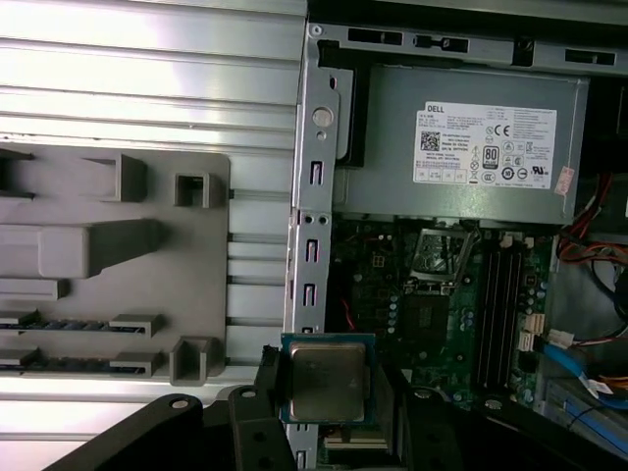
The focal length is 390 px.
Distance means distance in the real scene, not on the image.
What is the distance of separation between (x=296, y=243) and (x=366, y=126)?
0.067 m

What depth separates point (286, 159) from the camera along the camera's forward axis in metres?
0.356

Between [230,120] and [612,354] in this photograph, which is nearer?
[230,120]

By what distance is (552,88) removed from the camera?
0.676 feet

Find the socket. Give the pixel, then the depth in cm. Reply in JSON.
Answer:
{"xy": [431, 316], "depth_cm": 36.1}

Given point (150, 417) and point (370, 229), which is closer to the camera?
point (150, 417)

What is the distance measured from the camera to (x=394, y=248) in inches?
13.92

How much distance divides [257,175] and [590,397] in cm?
36.5

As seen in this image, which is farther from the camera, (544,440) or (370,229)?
(370,229)

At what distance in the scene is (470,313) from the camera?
0.357 meters

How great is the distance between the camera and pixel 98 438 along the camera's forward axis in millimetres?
84

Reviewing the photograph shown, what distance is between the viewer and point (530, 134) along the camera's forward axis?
8.20 inches

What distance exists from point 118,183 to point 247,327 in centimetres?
16.8

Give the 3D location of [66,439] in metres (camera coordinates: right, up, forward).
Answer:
(-0.235, -0.188, 0.368)

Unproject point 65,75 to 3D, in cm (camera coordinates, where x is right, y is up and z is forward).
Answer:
(-21.8, 14.8, 33.9)

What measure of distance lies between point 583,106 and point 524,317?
224 millimetres

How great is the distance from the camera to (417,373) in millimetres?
368

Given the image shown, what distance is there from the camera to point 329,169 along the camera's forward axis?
188 mm
